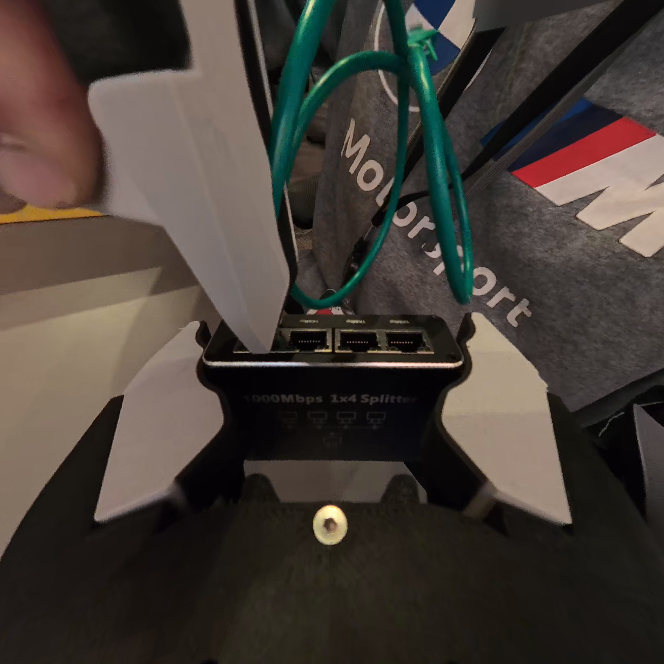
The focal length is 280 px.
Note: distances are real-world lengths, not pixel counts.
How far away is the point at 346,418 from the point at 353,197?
250 millimetres

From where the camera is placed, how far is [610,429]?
0.397m

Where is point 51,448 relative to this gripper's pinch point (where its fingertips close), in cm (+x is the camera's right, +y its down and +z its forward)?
(-19.6, 9.1, 5.1)

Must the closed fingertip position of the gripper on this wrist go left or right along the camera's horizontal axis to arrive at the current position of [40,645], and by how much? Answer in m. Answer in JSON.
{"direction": "left", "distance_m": 0.042}

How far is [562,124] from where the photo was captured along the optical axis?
0.181 metres

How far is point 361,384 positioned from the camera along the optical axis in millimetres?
91

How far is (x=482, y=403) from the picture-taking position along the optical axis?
0.252 ft

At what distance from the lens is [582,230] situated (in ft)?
0.619

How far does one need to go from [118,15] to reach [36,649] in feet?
0.276

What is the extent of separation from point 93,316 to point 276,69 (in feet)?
1.027

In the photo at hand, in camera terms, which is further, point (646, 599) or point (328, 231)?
point (328, 231)

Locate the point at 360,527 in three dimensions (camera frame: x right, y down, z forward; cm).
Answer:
(0.5, 3.4, 4.9)

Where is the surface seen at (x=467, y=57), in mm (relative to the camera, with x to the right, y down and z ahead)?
(93, -188, 191)

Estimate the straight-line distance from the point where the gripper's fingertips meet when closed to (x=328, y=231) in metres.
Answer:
0.225

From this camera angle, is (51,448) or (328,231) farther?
(328,231)

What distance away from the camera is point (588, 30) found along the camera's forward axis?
161mm

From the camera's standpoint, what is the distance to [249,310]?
72mm

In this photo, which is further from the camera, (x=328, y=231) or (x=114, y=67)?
(x=328, y=231)

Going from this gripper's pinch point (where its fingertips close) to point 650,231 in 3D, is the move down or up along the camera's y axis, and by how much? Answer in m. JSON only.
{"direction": "up", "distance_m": 0.051}

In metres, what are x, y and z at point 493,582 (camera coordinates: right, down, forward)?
(0.025, 0.038, 0.043)

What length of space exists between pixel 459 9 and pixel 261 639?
0.321m

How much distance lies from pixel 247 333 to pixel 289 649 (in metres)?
0.062

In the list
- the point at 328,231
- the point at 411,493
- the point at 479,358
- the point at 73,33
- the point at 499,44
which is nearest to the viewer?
the point at 73,33

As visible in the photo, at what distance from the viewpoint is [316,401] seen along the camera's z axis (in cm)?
9.5

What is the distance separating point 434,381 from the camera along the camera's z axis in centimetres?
9.0

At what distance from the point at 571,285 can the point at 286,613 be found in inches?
9.84

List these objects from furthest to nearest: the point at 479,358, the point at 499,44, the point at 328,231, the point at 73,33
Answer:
the point at 328,231 > the point at 499,44 > the point at 479,358 > the point at 73,33
